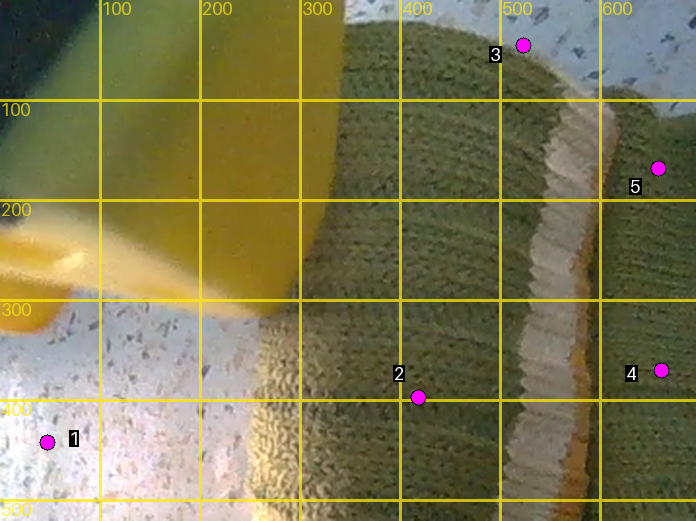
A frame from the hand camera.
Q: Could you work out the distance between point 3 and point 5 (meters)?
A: 0.041 m.
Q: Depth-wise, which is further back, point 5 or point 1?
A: Point 1.
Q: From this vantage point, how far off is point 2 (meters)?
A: 0.082 m.
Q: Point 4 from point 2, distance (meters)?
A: 0.039 m.
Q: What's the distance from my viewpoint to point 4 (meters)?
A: 0.100 m.
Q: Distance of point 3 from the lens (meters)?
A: 0.140 m.
